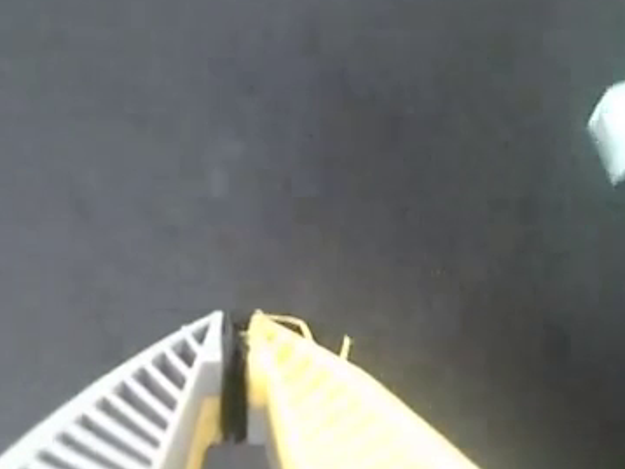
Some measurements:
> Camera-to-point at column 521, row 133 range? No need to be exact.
0.18 meters.
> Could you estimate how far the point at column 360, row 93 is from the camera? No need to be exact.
0.19 meters.
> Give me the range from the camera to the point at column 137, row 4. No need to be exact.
0.20 meters.
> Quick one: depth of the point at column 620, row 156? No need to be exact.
0.18 meters.
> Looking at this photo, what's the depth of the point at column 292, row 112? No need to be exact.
0.19 meters.
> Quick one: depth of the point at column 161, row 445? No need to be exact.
0.10 meters.
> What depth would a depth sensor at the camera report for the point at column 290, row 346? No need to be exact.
0.12 meters.
